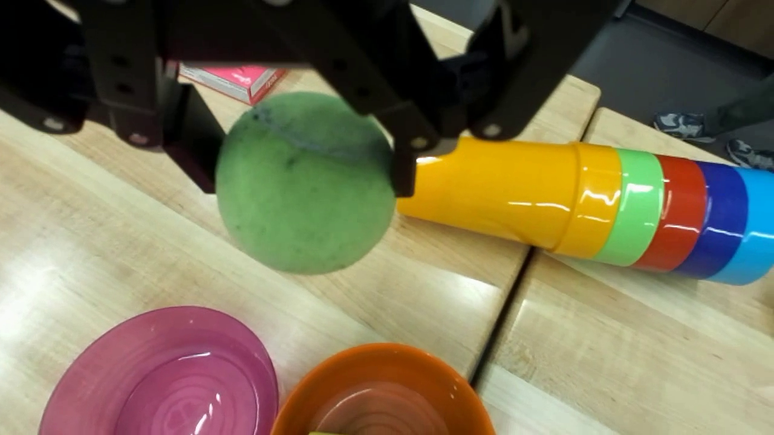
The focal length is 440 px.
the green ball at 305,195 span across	5.5 cm.
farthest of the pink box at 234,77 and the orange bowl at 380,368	The pink box.
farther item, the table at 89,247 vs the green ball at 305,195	The table.
